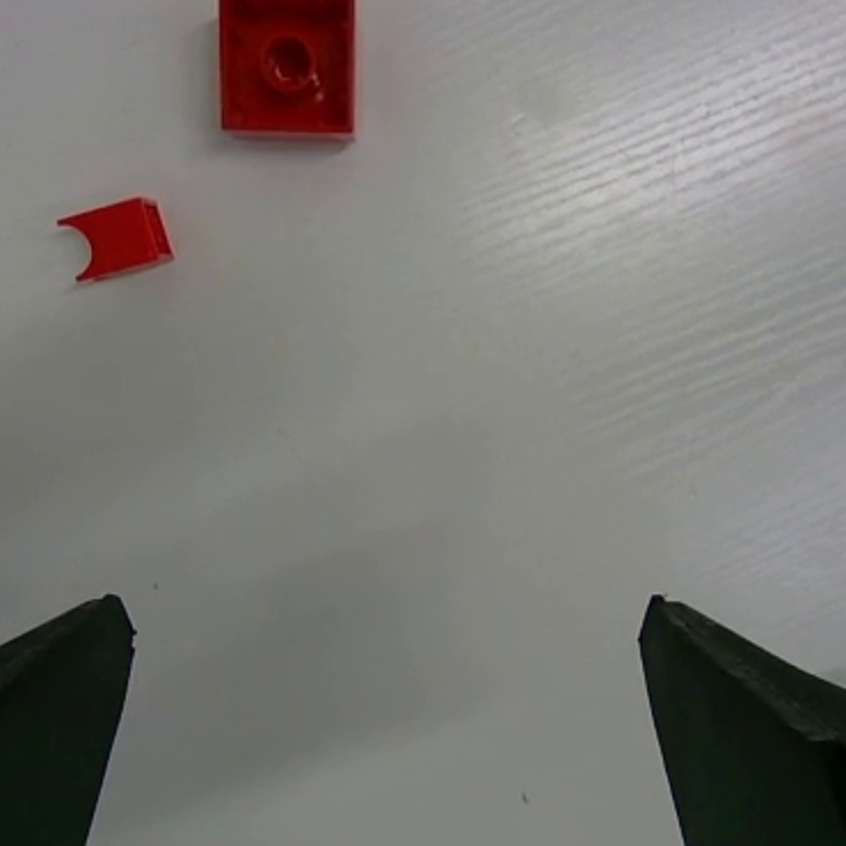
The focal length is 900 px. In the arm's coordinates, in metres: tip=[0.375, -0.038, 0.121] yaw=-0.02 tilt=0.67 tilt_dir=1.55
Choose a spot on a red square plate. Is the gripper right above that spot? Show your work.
Red square plate: at (284, 35)
Spot straight below the gripper: (396, 498)
Gap right in the image ≈ -0.024 m
Gap up in the image ≈ 0.116 m
Image right, in the arm's axes = (cos(yaw), sin(yaw)) = (cos(-0.02), sin(-0.02)) = (1.000, -0.020)
Image up, in the arm's axes = (-sin(yaw), cos(yaw)) = (0.020, 1.000)
Move = gap right * image right + gap up * image up = -0.024 * (1.000, -0.020) + 0.116 * (0.020, 1.000) = (-0.022, 0.116) m
New position = tip + move = (0.375, -0.038) + (-0.022, 0.116) = (0.353, 0.078) m
Length of the move = sqrt((-0.022)^2 + 0.116^2) = 0.118 m
Lined up (within 0.02 m)? 0.118 >= 0.02, so no
